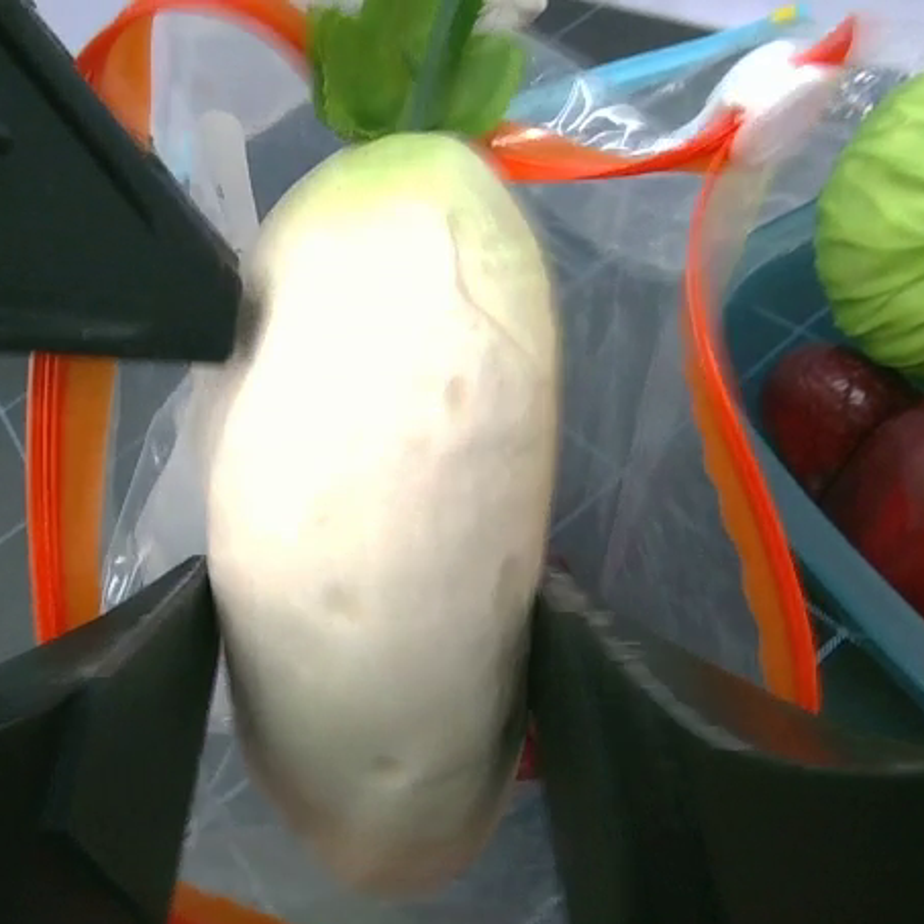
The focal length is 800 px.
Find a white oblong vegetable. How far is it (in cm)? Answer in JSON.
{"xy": [382, 474], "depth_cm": 10.5}
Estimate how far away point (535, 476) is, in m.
0.116
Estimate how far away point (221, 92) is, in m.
0.606
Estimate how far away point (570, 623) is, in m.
0.110
